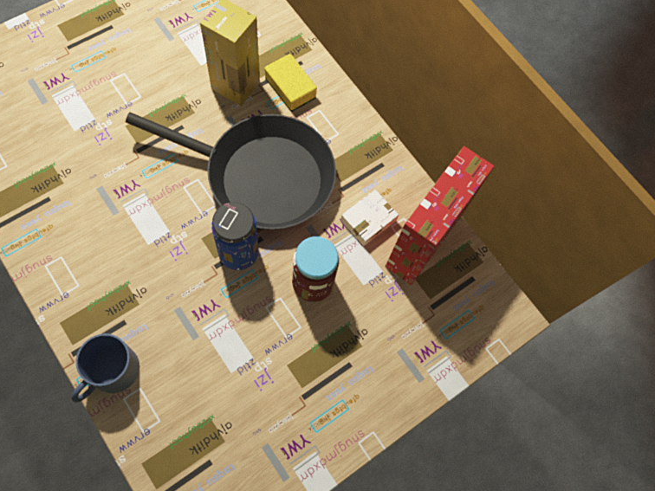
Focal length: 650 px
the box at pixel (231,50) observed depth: 3.8 feet.
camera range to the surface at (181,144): 4.0 feet.
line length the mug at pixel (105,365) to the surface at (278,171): 1.6 feet.
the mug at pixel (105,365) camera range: 3.7 feet.
